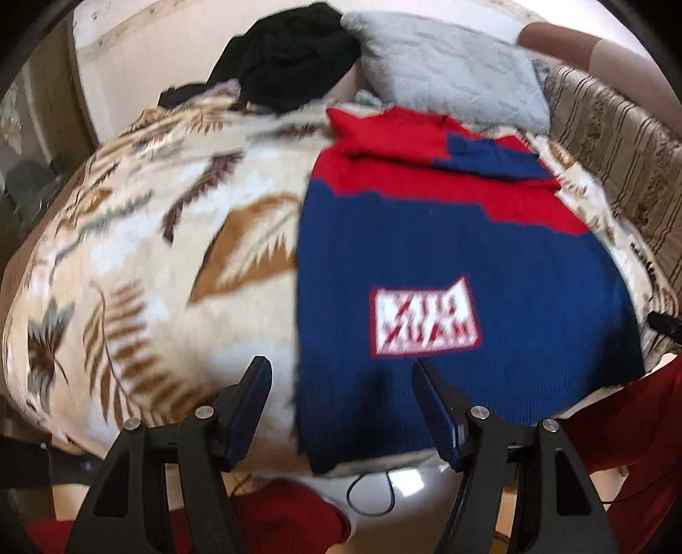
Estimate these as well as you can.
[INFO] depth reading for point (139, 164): 35 cm
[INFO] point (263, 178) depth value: 28 cm
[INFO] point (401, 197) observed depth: 25 cm
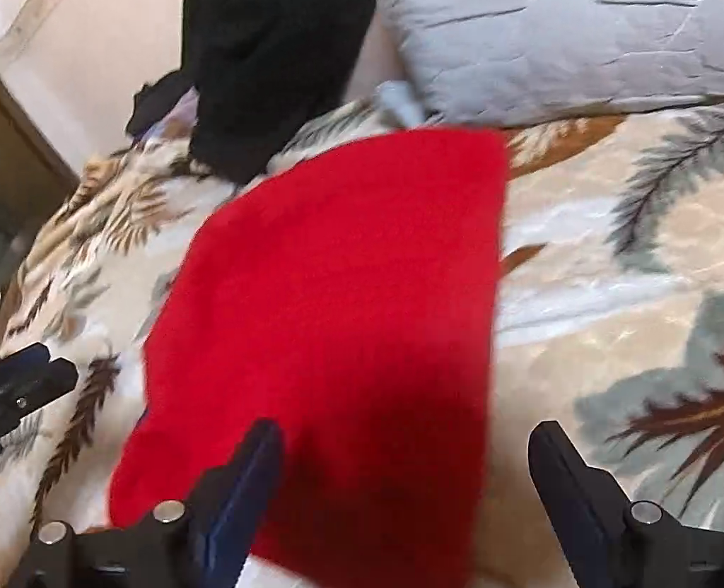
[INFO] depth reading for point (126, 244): 48 cm
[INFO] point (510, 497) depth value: 17 cm
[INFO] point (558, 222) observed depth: 25 cm
